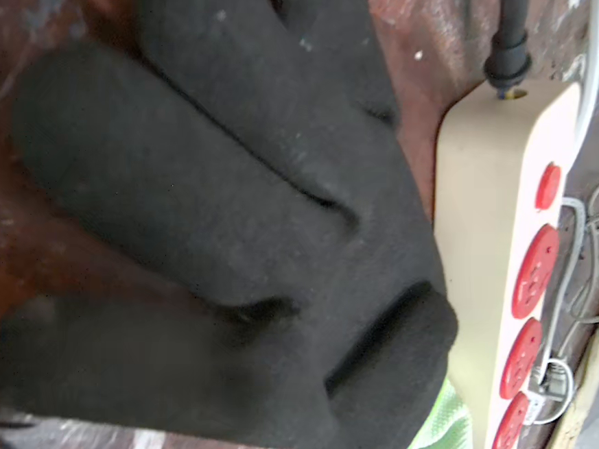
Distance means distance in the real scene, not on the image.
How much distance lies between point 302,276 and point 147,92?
0.167 feet

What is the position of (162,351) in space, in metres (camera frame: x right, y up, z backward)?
(-0.024, -0.021, -0.077)

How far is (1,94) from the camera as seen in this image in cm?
6.4

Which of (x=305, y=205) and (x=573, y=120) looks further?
(x=573, y=120)

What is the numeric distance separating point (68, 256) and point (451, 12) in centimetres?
14.6

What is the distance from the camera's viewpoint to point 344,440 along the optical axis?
0.15 metres

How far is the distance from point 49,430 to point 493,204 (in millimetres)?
158

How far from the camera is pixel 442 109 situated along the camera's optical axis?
184 mm

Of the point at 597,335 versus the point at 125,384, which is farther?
the point at 597,335

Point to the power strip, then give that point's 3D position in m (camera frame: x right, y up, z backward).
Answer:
(486, 203), at (0.062, 0.006, -0.184)

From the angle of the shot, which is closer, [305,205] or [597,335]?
[305,205]

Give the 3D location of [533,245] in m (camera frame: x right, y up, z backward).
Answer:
(0.083, -0.009, -0.200)

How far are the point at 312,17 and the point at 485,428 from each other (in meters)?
0.20

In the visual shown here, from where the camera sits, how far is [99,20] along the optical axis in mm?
74

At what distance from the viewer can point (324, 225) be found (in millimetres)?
105

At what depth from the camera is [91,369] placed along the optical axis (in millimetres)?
65

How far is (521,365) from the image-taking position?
0.755 feet

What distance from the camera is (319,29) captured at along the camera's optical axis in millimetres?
99
